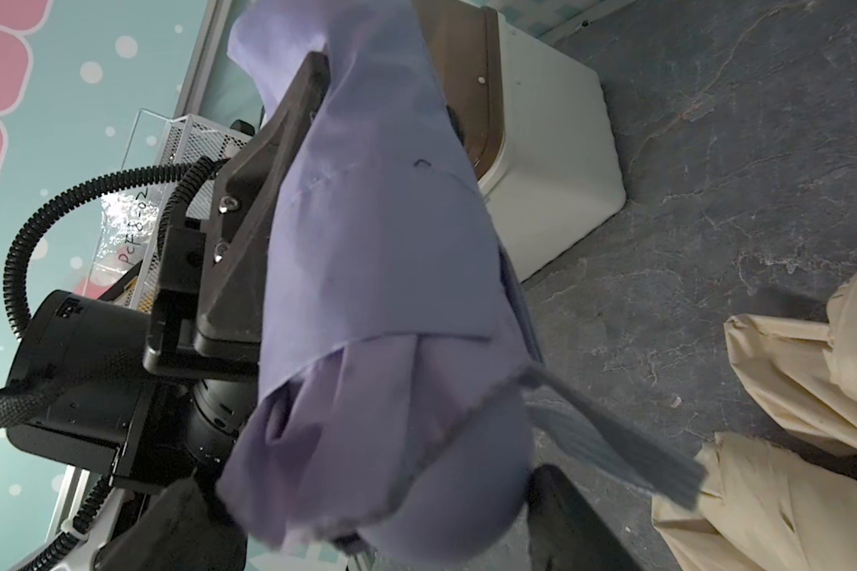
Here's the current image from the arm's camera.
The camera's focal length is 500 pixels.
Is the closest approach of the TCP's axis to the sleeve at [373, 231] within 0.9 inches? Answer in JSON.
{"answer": false}
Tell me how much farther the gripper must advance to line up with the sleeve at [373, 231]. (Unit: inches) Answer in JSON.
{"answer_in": 1.2}
